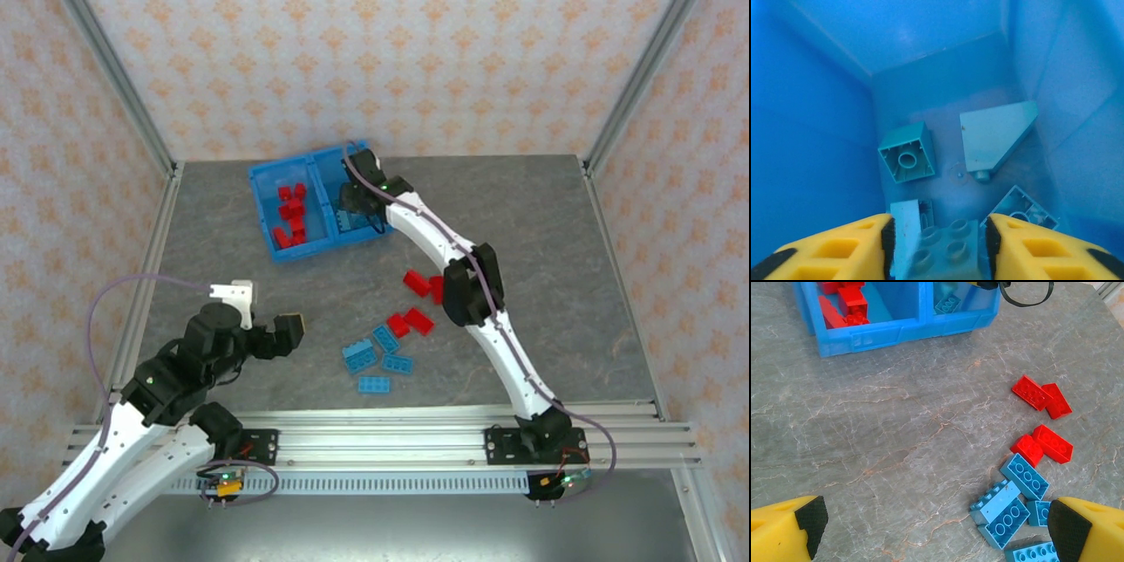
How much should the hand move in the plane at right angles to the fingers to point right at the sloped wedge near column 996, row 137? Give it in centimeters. 3.4 right, 1.1 up
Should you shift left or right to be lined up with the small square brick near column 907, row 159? left
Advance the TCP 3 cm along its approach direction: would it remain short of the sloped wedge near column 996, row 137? Yes.
